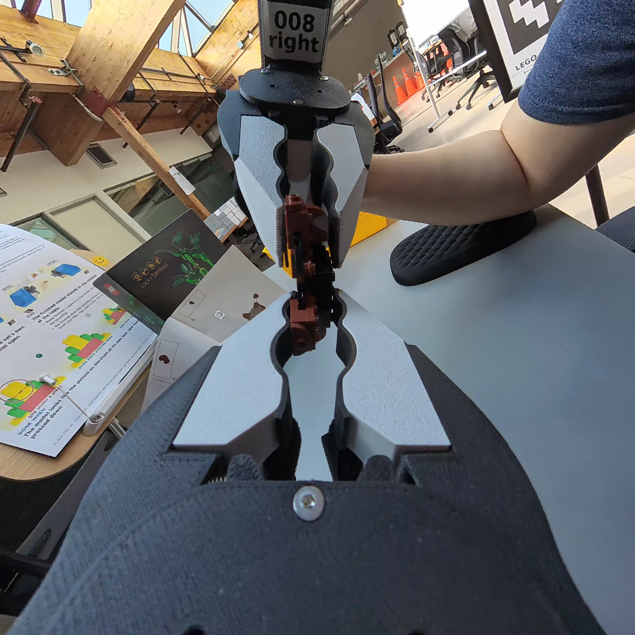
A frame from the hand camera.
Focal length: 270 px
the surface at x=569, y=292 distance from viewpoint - 24 centimetres
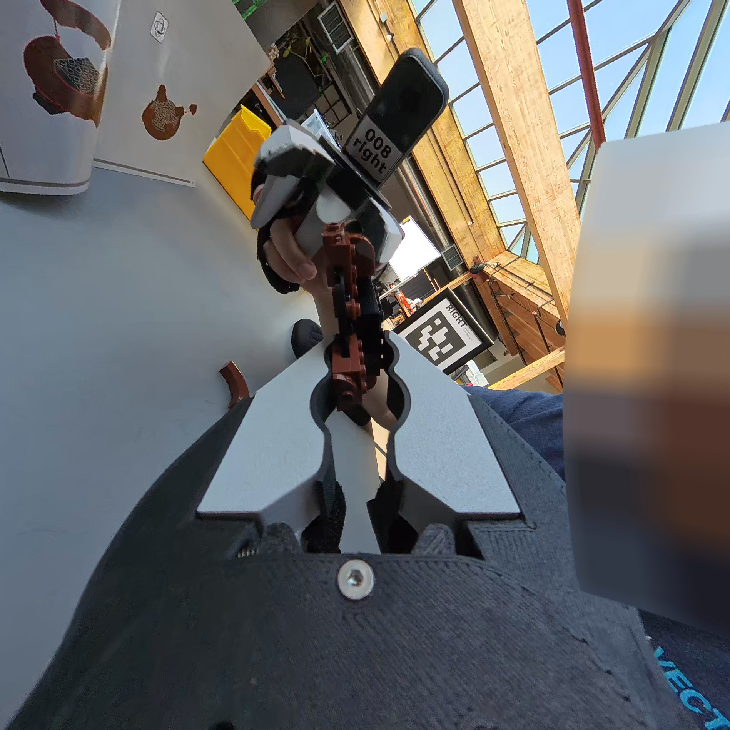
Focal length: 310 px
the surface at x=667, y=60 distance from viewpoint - 449 centimetres
